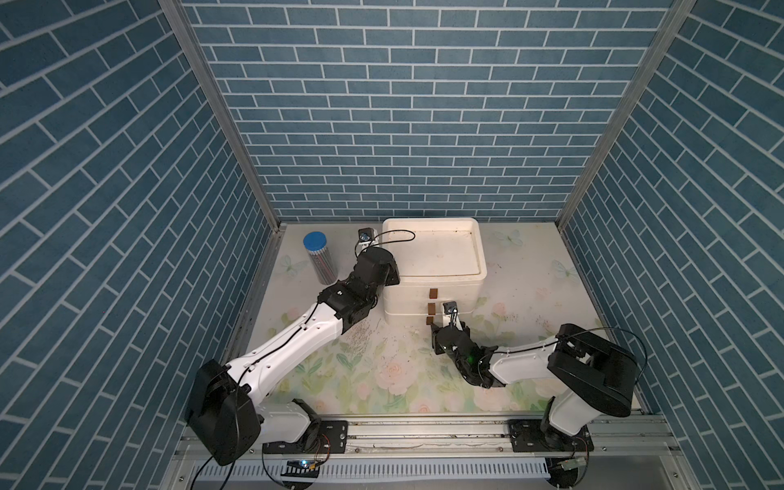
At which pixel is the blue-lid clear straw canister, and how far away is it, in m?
(315, 241), 0.903 m
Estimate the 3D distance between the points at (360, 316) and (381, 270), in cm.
9.6
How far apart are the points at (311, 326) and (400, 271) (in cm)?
32.8
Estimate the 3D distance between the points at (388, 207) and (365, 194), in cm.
10.9
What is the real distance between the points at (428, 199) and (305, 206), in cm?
49.3
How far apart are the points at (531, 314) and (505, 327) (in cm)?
10.7
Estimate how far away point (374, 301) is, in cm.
62.1
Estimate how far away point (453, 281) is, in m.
0.762
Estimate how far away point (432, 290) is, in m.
0.789
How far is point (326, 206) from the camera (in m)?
1.214
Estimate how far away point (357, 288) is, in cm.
59.6
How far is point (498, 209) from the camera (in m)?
1.222
